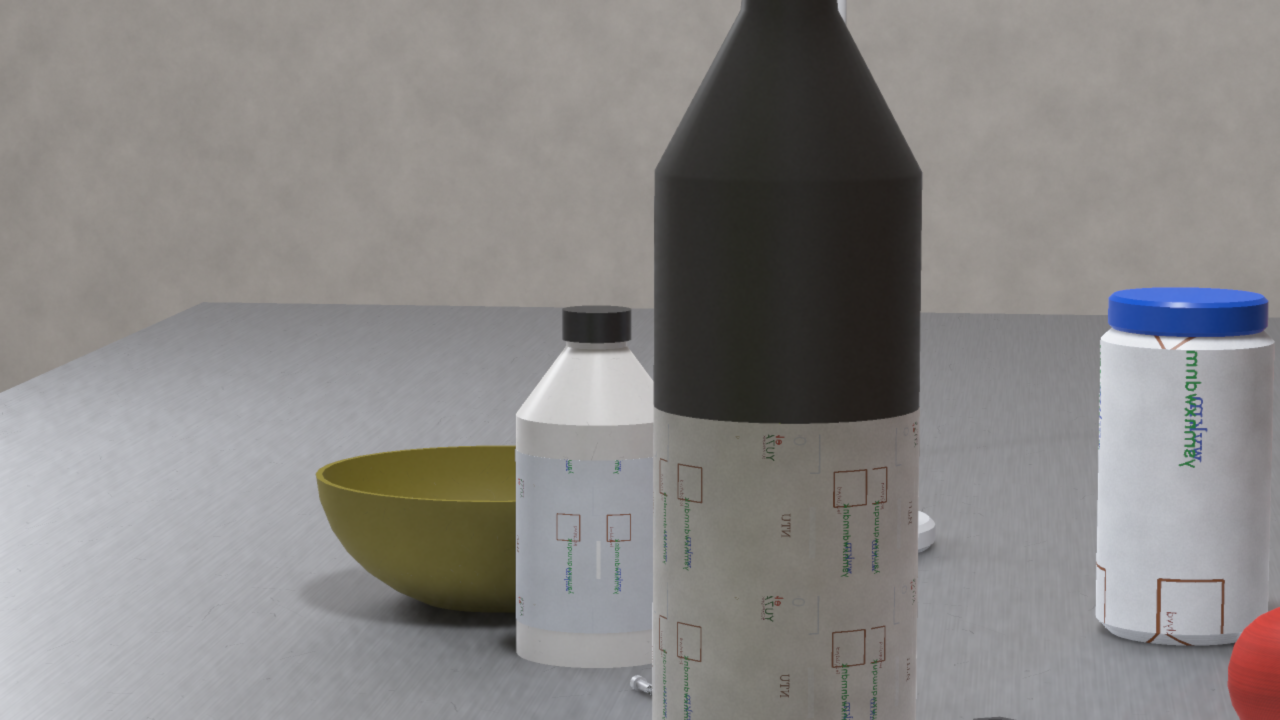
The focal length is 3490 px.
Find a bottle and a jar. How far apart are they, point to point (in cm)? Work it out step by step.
Bottle: at (586, 501), depth: about 147.2 cm
Jar: at (1184, 465), depth: about 151.5 cm
Gap in the image plane: about 25.9 cm
Depth gap = 151.5 - 147.2 = 4.3 cm
Total distance = sqrt(gap in the image plane^2 + depth gap^2) = sqrt(25.9^2 + 4.3^2) = 26.3 cm
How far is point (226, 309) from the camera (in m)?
2.87
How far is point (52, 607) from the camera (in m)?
1.61
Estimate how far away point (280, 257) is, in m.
4.22
